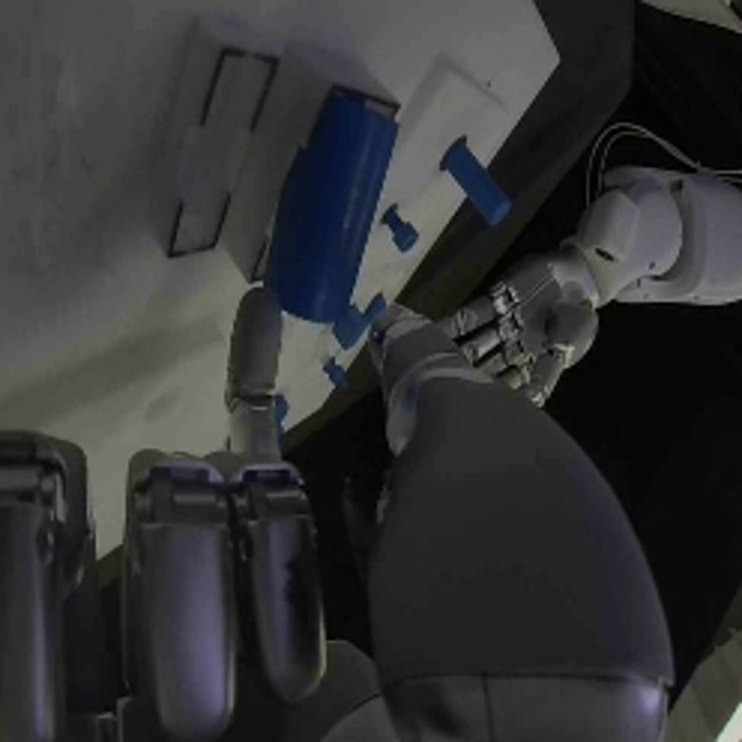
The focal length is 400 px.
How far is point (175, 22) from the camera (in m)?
0.074
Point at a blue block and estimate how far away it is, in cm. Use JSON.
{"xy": [333, 204], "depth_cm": 11.5}
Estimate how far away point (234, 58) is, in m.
0.079
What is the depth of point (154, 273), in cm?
13.3
